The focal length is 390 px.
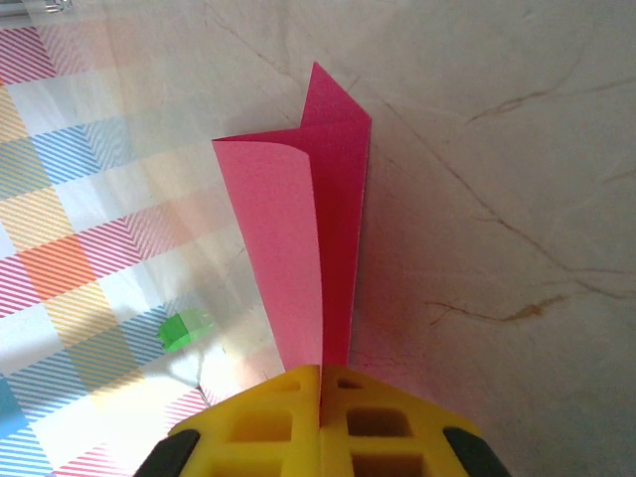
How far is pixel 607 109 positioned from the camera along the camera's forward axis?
43 millimetres

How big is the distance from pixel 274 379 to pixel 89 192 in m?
0.71

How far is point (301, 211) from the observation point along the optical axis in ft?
0.32

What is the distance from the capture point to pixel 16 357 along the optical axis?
0.61m

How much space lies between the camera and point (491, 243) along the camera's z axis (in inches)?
2.46

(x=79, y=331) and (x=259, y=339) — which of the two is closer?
(x=259, y=339)

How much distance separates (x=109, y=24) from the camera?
0.21 m

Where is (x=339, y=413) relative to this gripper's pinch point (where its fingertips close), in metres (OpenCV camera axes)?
(0.003, -0.005, -0.025)

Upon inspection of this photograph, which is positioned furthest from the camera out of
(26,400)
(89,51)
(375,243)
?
(26,400)

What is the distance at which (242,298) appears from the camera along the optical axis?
20.2 centimetres

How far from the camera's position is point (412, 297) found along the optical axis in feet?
0.28

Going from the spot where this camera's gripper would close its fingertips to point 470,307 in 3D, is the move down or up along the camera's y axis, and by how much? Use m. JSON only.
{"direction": "up", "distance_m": 0.023}

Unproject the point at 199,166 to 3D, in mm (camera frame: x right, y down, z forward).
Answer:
(-51, -33, 175)

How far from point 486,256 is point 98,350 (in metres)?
0.75

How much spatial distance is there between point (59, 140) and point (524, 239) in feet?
2.55

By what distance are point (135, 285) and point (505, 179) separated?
2.424ft

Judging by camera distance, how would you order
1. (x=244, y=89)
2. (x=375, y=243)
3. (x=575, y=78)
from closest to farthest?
(x=575, y=78) < (x=375, y=243) < (x=244, y=89)

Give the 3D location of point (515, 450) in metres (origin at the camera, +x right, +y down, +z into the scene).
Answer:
(0.040, 0.042, 0.077)

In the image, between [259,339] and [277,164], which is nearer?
[277,164]

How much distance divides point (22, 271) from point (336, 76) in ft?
2.40

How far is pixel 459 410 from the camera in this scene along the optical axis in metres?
0.09

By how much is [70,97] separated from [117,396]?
0.50 m

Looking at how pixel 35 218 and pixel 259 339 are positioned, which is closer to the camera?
pixel 259 339

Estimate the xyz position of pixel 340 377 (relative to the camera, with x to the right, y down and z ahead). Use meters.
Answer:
(0.006, 0.029, 0.083)

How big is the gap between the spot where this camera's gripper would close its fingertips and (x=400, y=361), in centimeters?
2.2

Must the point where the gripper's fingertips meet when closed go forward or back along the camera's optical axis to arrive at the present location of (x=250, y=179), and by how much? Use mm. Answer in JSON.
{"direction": "forward", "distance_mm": 24}

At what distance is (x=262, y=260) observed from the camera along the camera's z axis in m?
0.14
